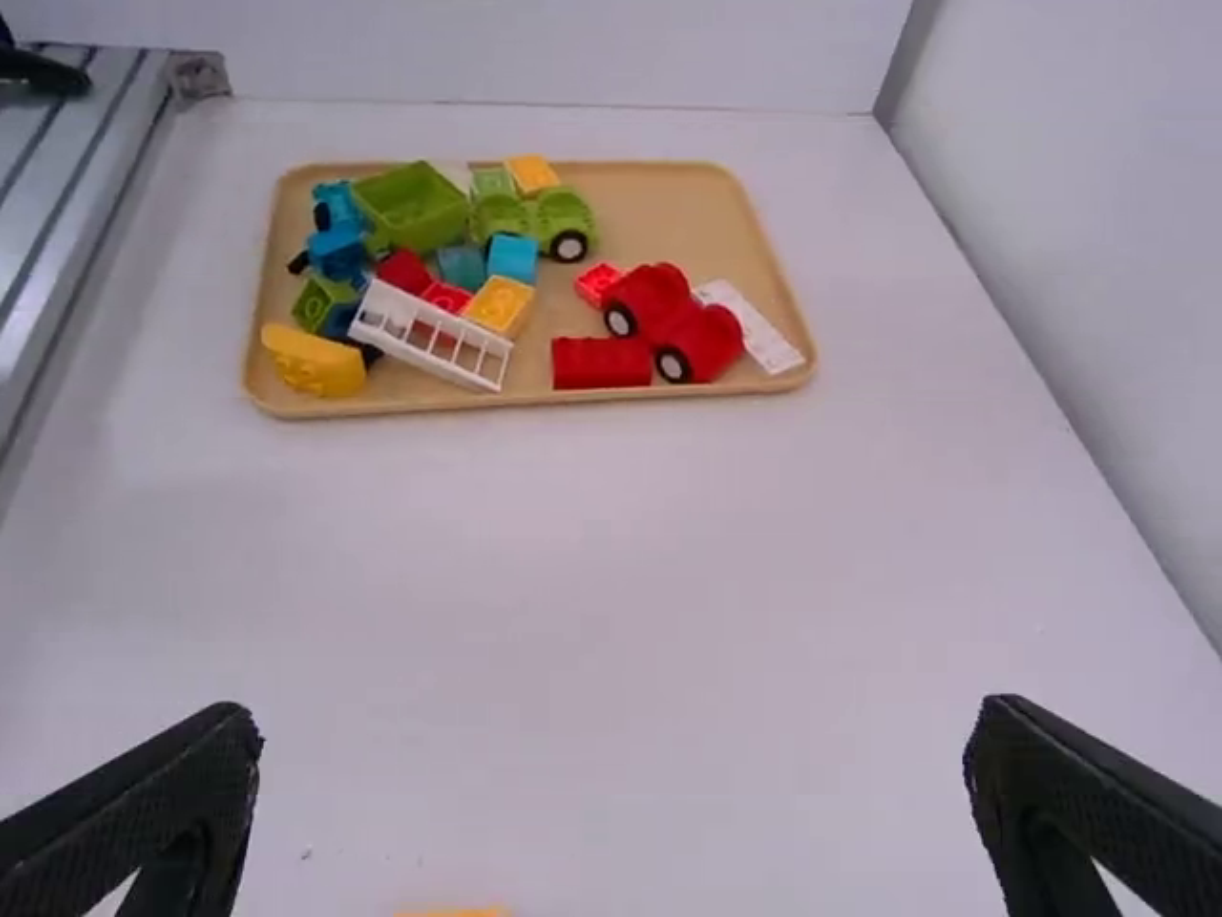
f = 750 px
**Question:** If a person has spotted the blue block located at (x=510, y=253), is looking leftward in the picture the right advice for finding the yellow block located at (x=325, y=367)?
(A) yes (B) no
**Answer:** A

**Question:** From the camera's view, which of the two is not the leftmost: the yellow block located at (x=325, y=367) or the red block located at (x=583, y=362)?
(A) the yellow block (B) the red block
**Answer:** B

